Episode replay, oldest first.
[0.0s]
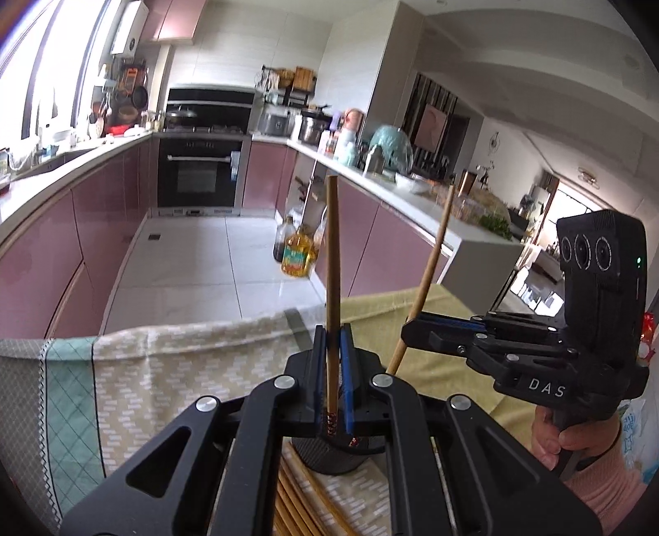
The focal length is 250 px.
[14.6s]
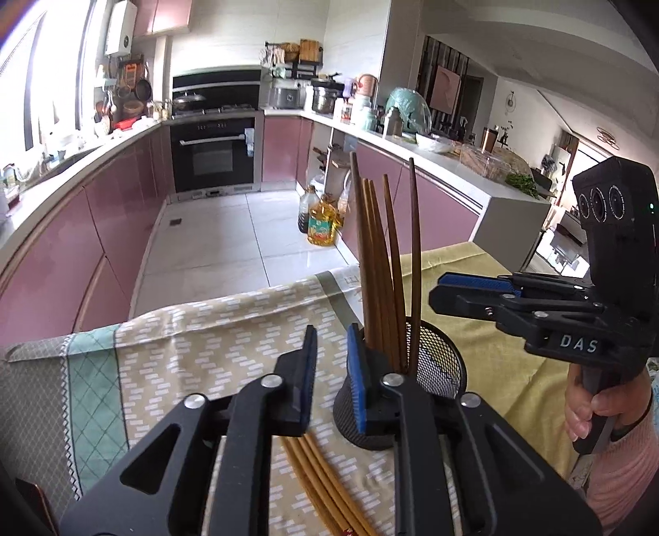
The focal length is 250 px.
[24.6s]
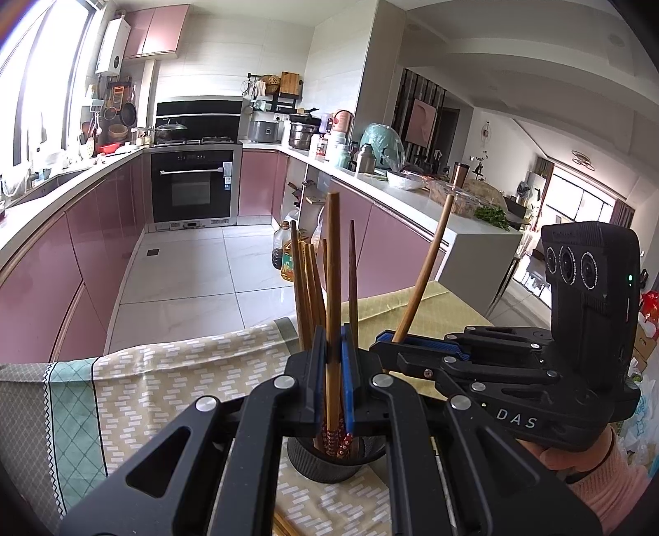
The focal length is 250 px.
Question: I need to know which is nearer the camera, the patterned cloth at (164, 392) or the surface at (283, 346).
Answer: patterned cloth at (164, 392)

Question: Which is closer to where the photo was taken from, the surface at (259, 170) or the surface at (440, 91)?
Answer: surface at (259, 170)

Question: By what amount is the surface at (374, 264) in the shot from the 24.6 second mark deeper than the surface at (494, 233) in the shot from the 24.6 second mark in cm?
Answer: 26.2

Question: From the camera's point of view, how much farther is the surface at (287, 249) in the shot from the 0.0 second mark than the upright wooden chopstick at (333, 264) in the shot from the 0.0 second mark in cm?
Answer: 148.8

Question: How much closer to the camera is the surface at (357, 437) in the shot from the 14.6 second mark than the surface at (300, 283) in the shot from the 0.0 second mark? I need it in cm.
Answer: 147.7

